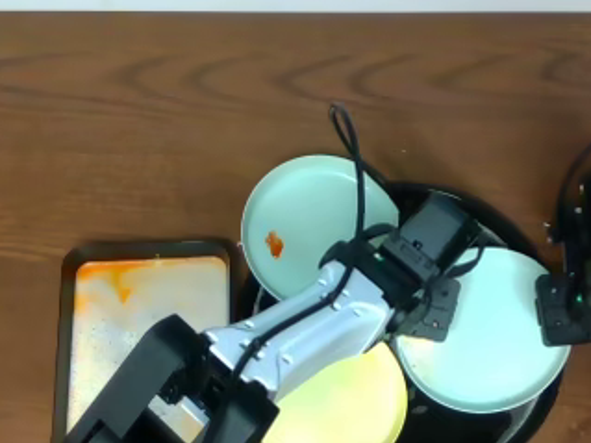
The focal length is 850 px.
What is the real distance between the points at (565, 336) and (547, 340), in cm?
1.7
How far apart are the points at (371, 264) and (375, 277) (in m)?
0.02
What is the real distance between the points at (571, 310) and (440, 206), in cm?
17.5
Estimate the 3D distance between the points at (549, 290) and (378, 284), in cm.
22.7
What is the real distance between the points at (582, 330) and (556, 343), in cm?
2.6
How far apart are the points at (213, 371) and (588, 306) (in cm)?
38.5
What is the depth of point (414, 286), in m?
0.66
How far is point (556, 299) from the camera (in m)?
0.79
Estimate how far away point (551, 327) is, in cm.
78.5
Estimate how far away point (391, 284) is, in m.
0.65
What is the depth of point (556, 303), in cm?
78.9
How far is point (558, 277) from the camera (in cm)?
79.3
